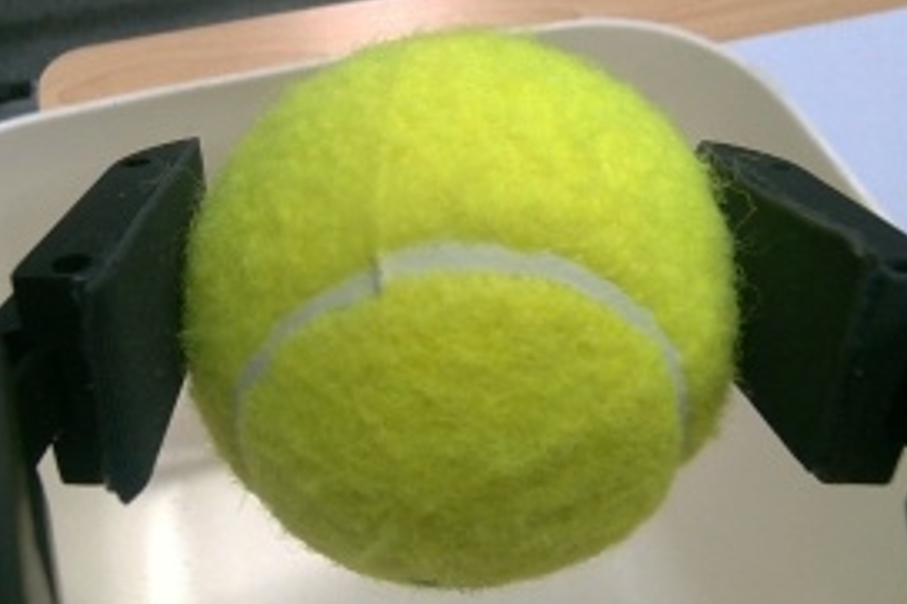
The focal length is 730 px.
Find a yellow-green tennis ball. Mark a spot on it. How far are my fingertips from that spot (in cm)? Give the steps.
Where the fingertips would meet: pixel (431, 222), depth ≈ 10.8 cm
Yellow-green tennis ball: pixel (461, 295), depth ≈ 7.2 cm
Forward = object depth − fingertip depth = 7.2 − 10.8 = -3.6 cm
Right of the fingertips ≈ 0.1 cm
Down from the fingertips ≈ 0.9 cm
Straight-line distance = √(forward² + right² + down²) = √((-3.6)² + 0.1² + 0.9²) = 3.7 cm
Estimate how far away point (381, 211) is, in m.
0.074
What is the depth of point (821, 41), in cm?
36.9
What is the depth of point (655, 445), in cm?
7.9
